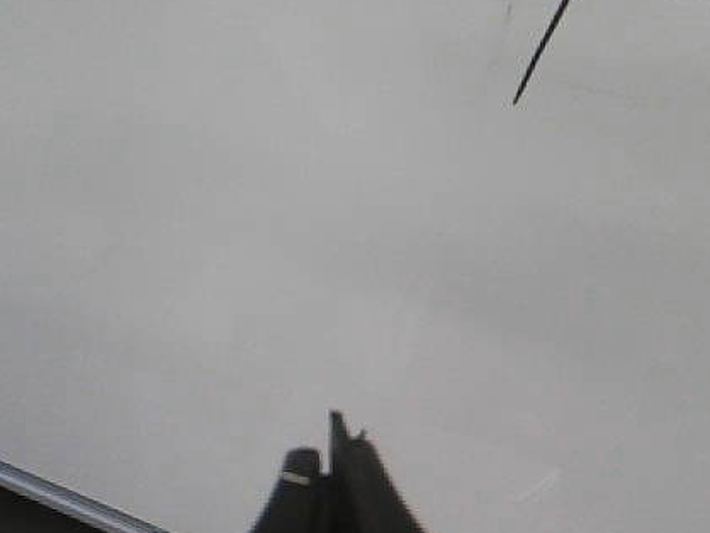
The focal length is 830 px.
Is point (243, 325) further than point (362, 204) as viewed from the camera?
Yes

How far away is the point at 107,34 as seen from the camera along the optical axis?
436 millimetres

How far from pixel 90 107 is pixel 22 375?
0.18m

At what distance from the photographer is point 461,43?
1.215 ft

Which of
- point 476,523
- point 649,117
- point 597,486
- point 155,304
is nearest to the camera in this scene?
point 649,117

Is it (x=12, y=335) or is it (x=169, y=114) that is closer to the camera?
(x=169, y=114)

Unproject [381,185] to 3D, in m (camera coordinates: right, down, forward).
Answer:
(0.012, -0.038, 0.400)

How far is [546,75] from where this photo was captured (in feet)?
1.18

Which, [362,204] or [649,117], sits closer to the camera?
[649,117]

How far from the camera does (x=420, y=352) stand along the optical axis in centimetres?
41.3

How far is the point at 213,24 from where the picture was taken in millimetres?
412

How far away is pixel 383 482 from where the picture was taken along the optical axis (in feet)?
0.33

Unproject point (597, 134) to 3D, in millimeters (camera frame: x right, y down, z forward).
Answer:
(101, -55, 359)

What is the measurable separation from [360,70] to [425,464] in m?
0.20

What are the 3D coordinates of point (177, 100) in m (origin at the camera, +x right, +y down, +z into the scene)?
(-0.092, -0.085, 0.430)

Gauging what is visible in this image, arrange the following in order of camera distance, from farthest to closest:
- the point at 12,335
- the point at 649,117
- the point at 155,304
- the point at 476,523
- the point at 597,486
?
the point at 12,335 > the point at 155,304 > the point at 476,523 > the point at 597,486 > the point at 649,117

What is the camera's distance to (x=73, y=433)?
0.52m

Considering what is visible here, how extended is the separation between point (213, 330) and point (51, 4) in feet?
0.64

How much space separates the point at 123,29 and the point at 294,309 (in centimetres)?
17.0

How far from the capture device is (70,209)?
1.553 ft

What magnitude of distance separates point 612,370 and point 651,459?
0.144 ft

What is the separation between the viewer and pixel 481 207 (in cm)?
38.4

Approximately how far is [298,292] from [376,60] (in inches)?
4.86
